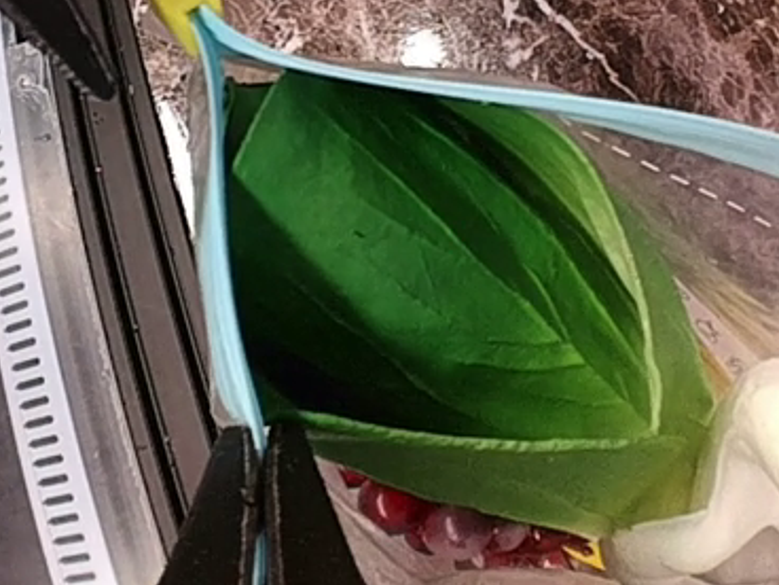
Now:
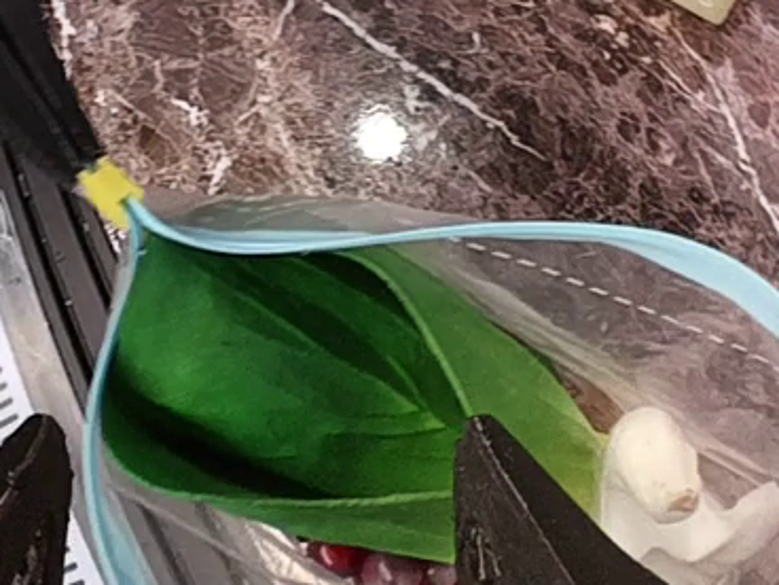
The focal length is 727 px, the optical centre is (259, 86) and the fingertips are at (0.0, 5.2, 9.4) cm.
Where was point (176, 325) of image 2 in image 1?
[301, 202]
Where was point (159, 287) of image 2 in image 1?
[286, 149]
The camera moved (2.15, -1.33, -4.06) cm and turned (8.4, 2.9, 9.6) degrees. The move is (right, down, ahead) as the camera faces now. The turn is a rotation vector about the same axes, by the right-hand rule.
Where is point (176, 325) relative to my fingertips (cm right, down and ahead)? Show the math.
Match in image 1: (301, 202)
Lens distortion: small
Without the rotation = (301, 202) rotated by (-8.4, -2.9, -9.6) degrees = (294, 308)
Parallax in x = 294 - 176 = 118 px
Pixels from centre = 294 - 259 = 35 px
Depth = (focal length · move right - pixels from centre · move ahead) / parallax = (727 · 2.15 - 35 · (-4.06)) / 118 = (1563.05 - (-142.1)) / 118 = 1705.15 / 118 = 14.5 cm
Right of the camera ≈ -1.7 cm
Down from the camera ≈ 4.9 cm
From the fingertips = (right, down, depth) - fingertips = (-1.7, 4.9, 14.5) - (0.0, 5.2, 9.4) = (-1.7, -0.3, 5.1) cm
If I closed now, would that point be between the fingertips? no
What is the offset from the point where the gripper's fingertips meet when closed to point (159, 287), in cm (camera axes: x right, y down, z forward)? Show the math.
Match in image 1: (286, 149)
Lens distortion: small
Without the rotation = (286, 149) rotated by (-8.4, -2.9, -9.6) degrees = (269, 255)
Parallax in x = 269 - 159 = 110 px
Pixels from centre = 269 - 259 = 10 px
Depth = (focal length · move right - pixels from centre · move ahead) / parallax = (727 · 2.15 - 10 · (-4.06)) / 110 = (1563.05 - (-40.6)) / 110 = 1603.65 / 110 = 14.6 cm
Right of the camera = (x - centre x) · depth / focal length = (159 - 259) · 14.6 / 727 = -2.0 cm
Down from the camera = (y - centre y) · depth / focal length = (287 - 86) · 14.6 / 727 = 4.0 cm
From the fingertips = (right, down, depth) - fingertips = (-2.0, 4.0, 14.6) - (0.0, 5.2, 9.4) = (-2.0, -1.2, 5.2) cm
If I closed now, would that point be between the fingertips? no
